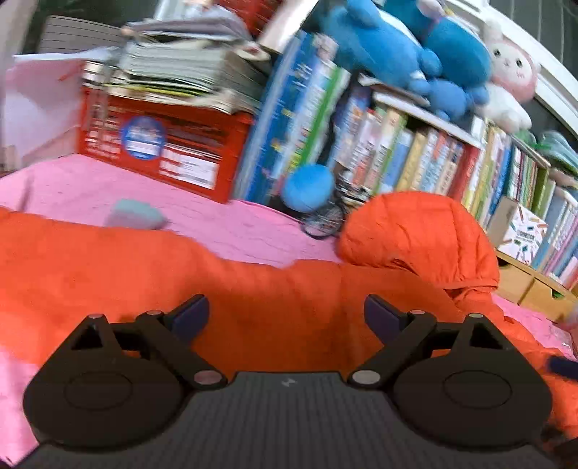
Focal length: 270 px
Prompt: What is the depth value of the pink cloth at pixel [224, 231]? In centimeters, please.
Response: About 32.7 centimeters.

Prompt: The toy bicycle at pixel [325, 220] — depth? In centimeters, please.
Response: About 39.5 centimeters.

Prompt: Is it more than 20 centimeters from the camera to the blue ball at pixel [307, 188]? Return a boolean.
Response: True

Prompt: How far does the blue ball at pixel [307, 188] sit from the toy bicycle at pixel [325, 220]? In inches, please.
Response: About 2.3 inches.

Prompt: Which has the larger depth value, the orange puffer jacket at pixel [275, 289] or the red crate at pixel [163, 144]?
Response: The red crate.

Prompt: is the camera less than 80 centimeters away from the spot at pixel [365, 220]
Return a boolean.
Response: True

